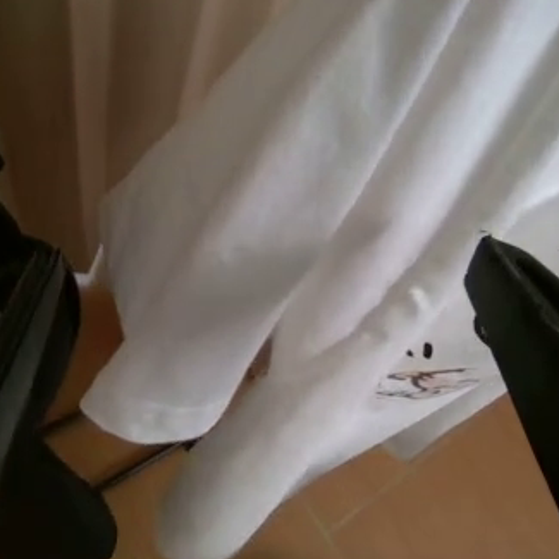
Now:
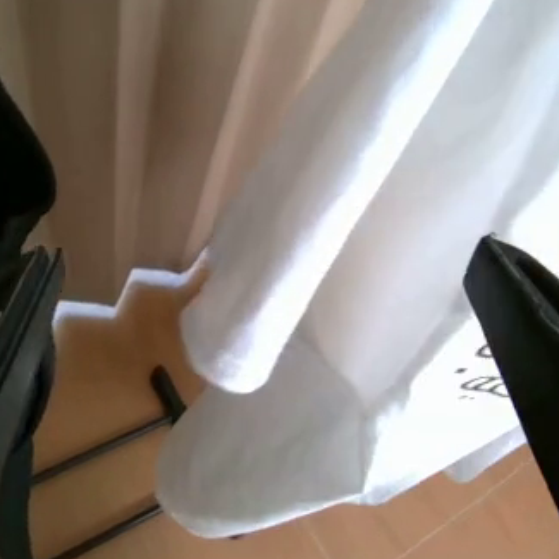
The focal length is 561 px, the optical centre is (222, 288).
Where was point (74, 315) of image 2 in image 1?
hidden
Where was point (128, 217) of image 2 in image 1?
[90, 187]
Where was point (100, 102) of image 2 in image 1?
[51, 75]
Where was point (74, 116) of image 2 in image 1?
[26, 90]
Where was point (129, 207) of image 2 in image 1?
[91, 177]
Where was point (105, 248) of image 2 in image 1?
[70, 219]
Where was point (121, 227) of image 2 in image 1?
[84, 198]
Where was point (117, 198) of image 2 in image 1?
[78, 169]
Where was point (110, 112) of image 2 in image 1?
[63, 84]
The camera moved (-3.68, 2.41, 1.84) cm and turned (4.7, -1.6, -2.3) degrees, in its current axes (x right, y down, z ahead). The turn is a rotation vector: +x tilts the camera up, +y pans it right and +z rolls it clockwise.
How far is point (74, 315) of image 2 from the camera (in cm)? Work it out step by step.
Same point in image 1: hidden, so can't triangulate
Estimated depth ≈ 137.5 cm
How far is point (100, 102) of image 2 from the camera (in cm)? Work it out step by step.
Same point in image 1: (51, 75)
Lens distortion: small
Without the rotation = (51, 75) rotated by (-4.7, 1.6, 2.3) degrees = (80, 122)
Disparity in x = 80 − 100 = -20 px
Pixels from centre = 80 − 222 = -142 px
Depth = (focal length × move right − pixels from centre × move ahead) ÷ disparity = (561 × (-3.68) − (-142) × 1.84) ÷ (-20) = (-2064.48 − (-261.28)) ÷ (-20) = -1803.2 ÷ (-20) = 90.2 cm
